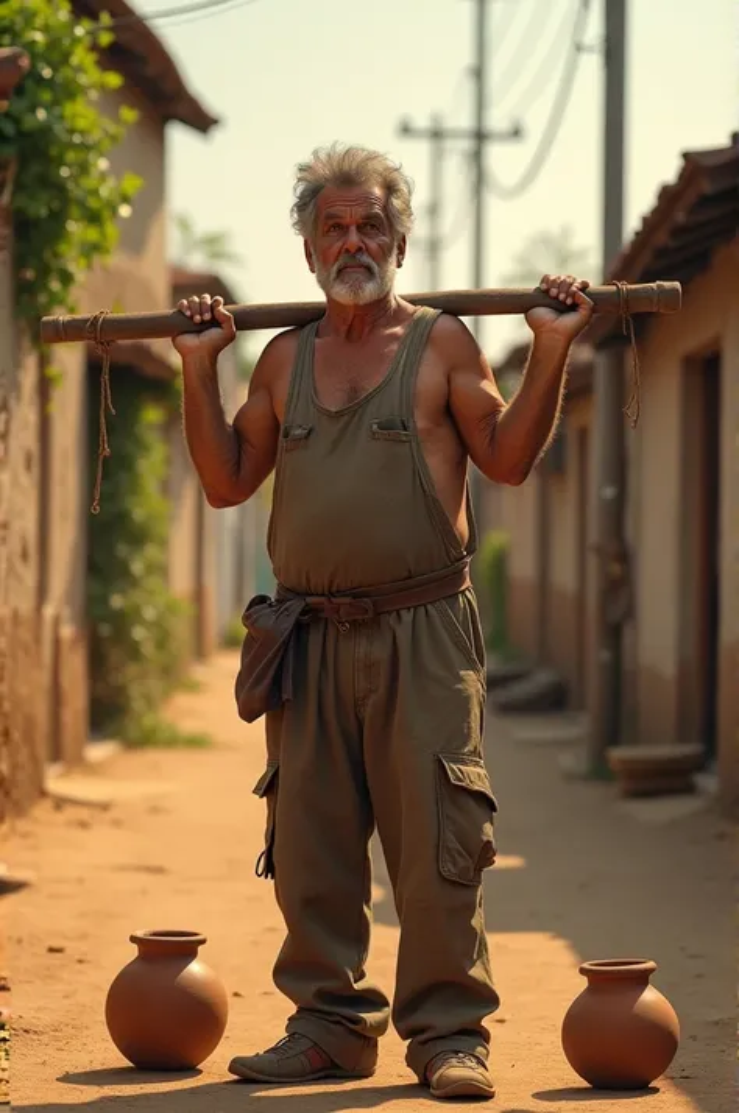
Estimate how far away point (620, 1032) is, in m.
4.80
